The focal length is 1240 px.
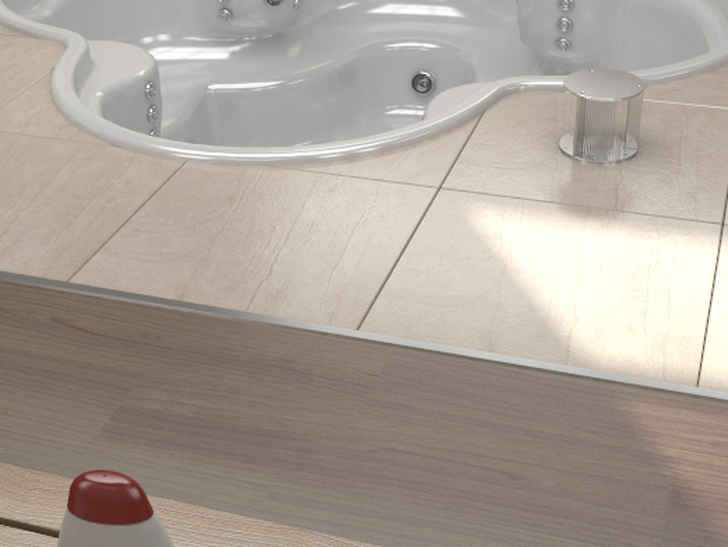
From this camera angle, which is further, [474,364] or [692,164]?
[692,164]

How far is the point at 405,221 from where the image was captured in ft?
7.11

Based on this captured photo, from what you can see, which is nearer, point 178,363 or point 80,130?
point 178,363

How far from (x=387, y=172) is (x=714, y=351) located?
76 centimetres

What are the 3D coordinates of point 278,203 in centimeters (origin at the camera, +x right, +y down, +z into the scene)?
(-15, -13, 223)

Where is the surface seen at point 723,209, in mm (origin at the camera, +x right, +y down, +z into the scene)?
(627, -112, 2184)

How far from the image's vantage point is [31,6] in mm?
3536

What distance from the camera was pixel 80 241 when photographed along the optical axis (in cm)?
213

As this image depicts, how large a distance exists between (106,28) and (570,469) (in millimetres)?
2594

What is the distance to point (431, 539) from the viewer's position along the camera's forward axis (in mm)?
1491

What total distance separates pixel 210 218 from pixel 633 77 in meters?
0.85

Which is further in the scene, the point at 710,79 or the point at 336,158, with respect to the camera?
the point at 710,79

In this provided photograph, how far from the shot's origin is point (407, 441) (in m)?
1.65

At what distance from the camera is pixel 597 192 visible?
2247 mm

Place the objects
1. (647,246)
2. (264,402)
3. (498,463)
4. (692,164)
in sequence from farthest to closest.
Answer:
(692,164) > (647,246) > (264,402) > (498,463)

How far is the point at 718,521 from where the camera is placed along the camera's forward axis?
151cm

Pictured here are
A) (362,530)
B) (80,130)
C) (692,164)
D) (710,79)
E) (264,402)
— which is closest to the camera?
(362,530)

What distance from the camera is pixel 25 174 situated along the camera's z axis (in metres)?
2.36

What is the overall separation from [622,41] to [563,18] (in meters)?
0.18

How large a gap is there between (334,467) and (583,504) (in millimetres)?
318

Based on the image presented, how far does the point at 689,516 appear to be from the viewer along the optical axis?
4.99 ft

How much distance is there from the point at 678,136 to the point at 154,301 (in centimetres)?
111

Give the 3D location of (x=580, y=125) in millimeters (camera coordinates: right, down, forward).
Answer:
(406, -278, 2338)
